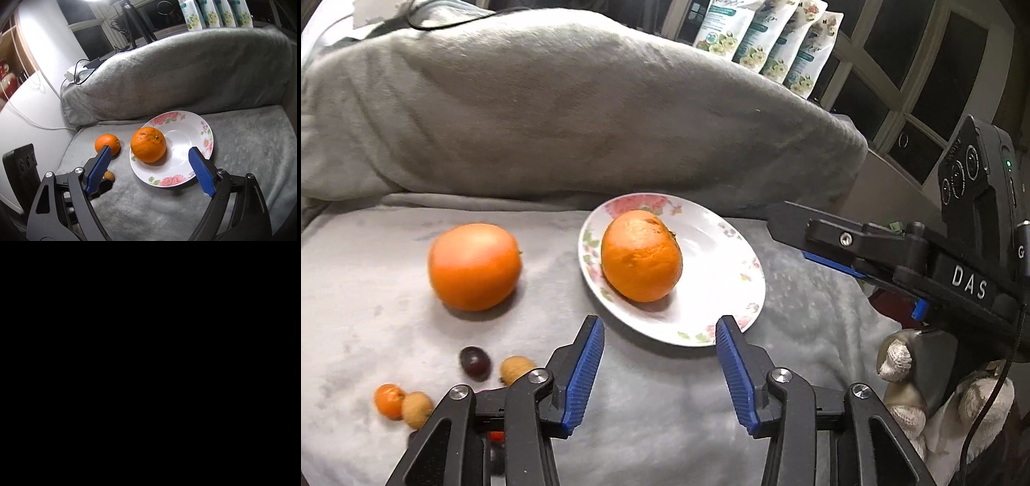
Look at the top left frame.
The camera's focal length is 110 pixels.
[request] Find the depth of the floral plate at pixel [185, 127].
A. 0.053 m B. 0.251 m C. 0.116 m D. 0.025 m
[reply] B
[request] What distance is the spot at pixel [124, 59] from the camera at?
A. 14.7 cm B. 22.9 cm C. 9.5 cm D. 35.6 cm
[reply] B
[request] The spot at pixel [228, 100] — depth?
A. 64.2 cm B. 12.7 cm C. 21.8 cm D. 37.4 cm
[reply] C
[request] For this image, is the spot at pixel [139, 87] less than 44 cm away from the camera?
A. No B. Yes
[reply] B
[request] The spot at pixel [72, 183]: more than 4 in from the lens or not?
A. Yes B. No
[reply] B
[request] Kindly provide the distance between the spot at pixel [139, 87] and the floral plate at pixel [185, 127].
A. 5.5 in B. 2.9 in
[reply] A
